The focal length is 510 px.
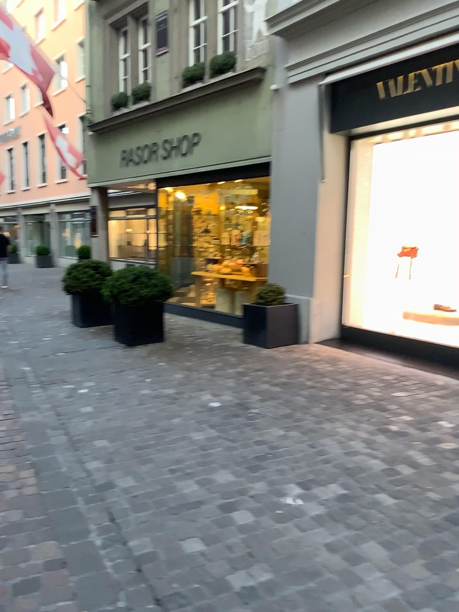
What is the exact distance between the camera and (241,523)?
93.2 inches

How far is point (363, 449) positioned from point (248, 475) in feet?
2.66

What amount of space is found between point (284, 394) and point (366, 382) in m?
0.79

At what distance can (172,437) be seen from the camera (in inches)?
134

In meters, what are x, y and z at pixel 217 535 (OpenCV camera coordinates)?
(-0.05, 1.05, 2.27)

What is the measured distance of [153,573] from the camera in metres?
2.02

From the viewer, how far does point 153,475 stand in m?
2.85

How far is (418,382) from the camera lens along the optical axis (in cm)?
453

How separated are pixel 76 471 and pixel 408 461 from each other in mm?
1933

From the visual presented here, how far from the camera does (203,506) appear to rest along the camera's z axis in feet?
8.27

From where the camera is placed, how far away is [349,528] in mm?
2324

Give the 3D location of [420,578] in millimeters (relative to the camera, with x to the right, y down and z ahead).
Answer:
(746, 1084, 1979)

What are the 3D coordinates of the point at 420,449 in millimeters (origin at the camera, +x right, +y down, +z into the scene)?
(1197, 935, 3174)

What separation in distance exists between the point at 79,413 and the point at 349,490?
212 cm

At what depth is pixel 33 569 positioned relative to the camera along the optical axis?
2.03 metres

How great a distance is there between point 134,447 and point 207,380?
1541 millimetres

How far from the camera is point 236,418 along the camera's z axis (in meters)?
3.76
